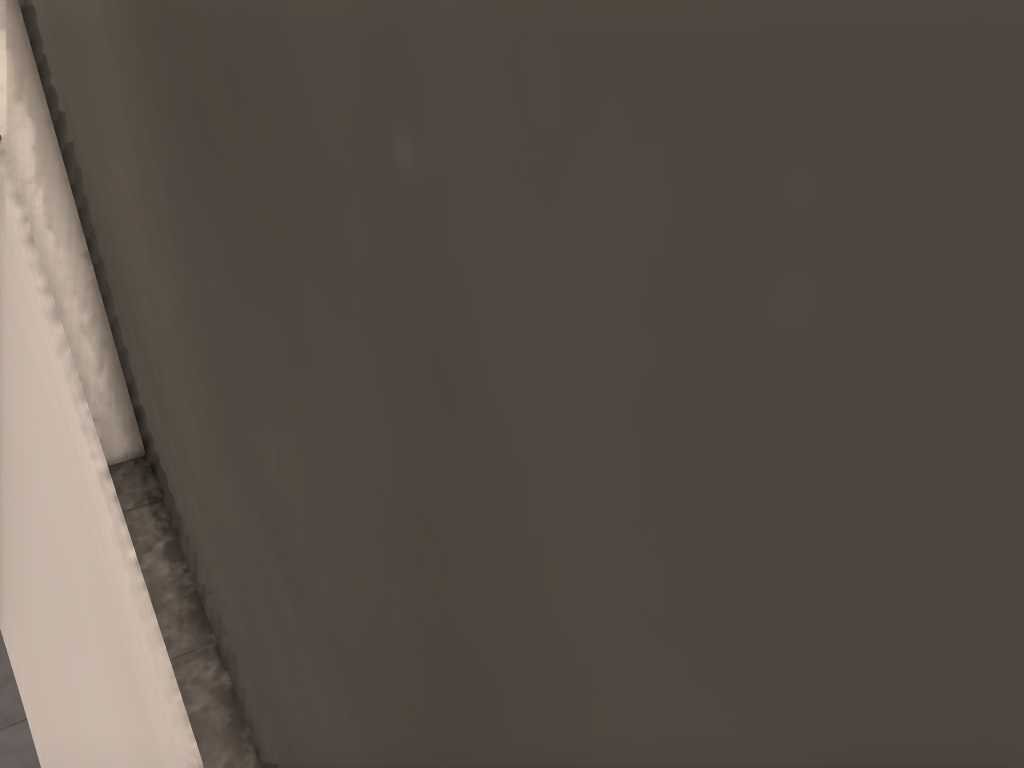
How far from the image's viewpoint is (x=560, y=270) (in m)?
0.179

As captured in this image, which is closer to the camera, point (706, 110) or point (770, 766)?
point (706, 110)

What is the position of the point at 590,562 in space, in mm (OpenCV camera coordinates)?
(20, 45, 205)

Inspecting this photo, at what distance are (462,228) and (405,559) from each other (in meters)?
0.179

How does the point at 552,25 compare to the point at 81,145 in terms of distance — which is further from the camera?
the point at 81,145

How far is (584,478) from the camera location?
195mm

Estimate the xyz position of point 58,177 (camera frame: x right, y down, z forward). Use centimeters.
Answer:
(-99.4, -45.3, 176.3)

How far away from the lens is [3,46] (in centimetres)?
158.5

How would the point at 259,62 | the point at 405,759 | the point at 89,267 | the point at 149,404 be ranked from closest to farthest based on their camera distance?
the point at 259,62, the point at 405,759, the point at 149,404, the point at 89,267

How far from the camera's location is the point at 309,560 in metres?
0.542

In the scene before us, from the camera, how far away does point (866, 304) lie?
0.114 m

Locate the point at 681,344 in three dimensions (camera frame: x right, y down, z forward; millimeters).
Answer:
(32, -7, 151)

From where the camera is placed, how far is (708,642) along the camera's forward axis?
17.0 cm

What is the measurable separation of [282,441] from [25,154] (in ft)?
5.183

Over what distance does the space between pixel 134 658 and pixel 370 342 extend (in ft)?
0.780

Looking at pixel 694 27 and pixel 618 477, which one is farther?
pixel 618 477

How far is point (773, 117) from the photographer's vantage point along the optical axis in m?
0.119

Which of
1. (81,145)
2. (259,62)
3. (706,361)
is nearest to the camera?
(706,361)

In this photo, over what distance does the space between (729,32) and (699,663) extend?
0.126 meters

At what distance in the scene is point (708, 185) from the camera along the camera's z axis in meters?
0.134

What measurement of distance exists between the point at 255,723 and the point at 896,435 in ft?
5.087

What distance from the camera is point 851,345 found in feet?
0.387

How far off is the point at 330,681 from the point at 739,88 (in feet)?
1.899
